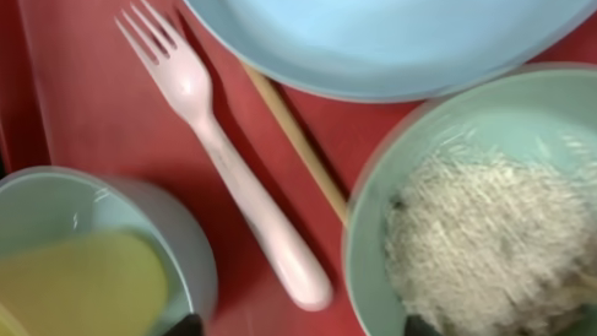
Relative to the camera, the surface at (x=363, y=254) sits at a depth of 15.2 cm.
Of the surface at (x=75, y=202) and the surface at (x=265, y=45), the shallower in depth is the surface at (x=265, y=45).
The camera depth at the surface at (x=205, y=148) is 18.6 cm.
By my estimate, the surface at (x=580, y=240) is 15.8 cm from the camera.
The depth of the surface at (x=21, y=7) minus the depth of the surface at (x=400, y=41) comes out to 4.9 cm.
